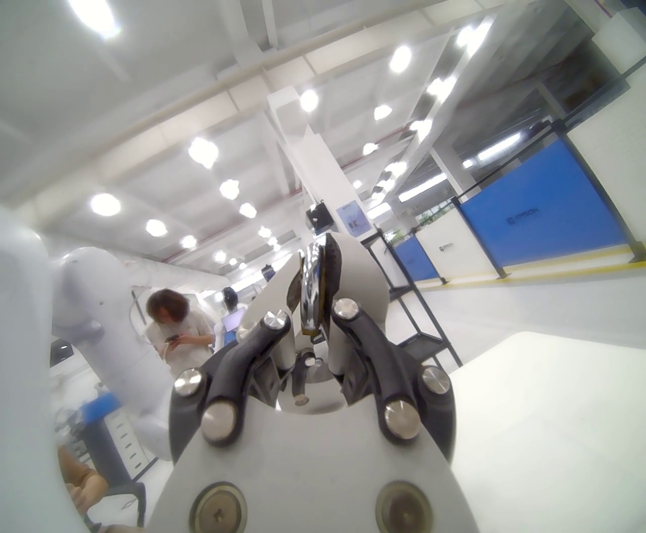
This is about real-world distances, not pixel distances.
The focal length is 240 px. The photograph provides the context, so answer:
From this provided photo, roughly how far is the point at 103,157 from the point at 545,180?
5582 millimetres

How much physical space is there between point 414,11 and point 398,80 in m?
1.124

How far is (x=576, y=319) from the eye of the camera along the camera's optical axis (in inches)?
57.98

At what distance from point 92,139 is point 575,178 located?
5.802 metres

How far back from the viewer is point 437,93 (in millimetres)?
5393

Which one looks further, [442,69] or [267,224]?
[267,224]

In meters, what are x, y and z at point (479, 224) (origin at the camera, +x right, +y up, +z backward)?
(1.854, 0.369, -2.765)

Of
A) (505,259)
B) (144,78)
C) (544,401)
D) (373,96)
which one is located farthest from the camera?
(373,96)

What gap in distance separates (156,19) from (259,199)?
384.7 centimetres

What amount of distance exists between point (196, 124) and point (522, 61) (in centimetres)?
722.7

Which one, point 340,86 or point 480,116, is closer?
point 340,86

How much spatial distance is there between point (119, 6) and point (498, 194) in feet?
14.888

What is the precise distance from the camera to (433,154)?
6.798 m

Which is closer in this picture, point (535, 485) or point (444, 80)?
point (535, 485)

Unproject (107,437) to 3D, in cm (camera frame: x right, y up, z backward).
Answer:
(-236.6, -202.6, -247.3)

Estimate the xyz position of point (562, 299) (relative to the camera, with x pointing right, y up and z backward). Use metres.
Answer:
(1.856, -0.327, -1.741)

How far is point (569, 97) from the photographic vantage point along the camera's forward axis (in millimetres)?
5271

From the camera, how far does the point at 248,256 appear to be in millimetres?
7374

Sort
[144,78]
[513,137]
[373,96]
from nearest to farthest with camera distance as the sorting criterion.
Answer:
[144,78]
[373,96]
[513,137]

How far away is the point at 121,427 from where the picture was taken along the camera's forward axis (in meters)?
2.698

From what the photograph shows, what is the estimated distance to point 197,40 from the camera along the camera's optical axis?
120.64 inches

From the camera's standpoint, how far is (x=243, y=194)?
5757mm

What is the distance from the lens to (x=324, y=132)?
512.4 cm
